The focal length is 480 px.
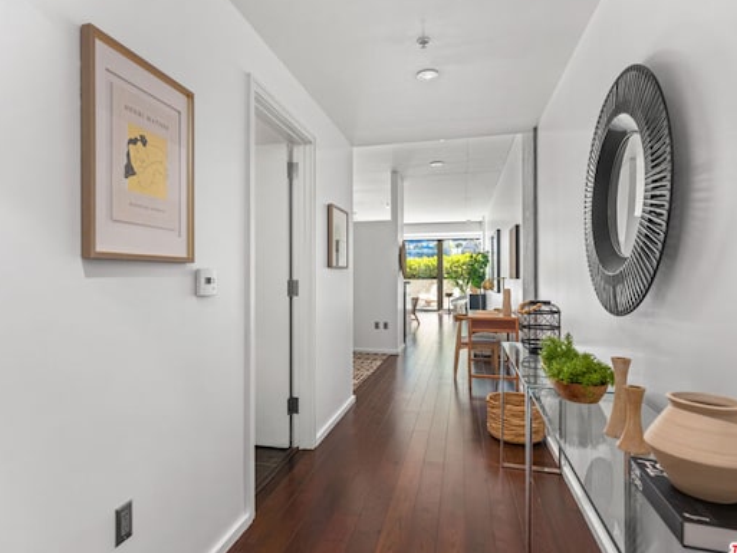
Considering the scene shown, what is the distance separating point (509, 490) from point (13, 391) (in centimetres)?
241

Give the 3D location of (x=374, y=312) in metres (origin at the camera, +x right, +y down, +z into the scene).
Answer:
(0.07, 0.54, 7.20)

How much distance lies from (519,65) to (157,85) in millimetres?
2124

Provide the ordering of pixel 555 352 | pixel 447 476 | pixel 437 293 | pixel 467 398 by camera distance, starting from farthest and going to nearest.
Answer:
pixel 437 293 > pixel 467 398 > pixel 447 476 > pixel 555 352

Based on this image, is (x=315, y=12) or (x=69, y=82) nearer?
(x=69, y=82)

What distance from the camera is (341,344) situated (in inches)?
155

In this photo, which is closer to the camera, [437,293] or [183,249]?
[183,249]

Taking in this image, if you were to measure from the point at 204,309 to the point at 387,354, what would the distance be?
531cm

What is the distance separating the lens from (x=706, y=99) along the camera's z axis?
1.31 m

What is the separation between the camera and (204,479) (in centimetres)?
184

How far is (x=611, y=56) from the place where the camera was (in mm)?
2083

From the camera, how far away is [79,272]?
122 cm

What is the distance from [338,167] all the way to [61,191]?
114 inches

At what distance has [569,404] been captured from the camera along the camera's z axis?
1.76 meters

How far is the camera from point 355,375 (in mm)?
5452

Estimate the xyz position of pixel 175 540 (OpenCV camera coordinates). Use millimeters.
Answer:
(-688, 944, 1640)

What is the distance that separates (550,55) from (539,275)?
1775 mm

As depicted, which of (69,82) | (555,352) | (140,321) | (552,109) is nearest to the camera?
(69,82)

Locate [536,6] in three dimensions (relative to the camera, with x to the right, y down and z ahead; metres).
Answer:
(0.75, -1.22, 2.23)

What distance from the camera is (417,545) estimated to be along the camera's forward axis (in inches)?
81.3

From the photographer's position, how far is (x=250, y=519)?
7.26ft

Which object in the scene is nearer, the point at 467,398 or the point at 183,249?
the point at 183,249

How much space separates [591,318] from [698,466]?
165 cm
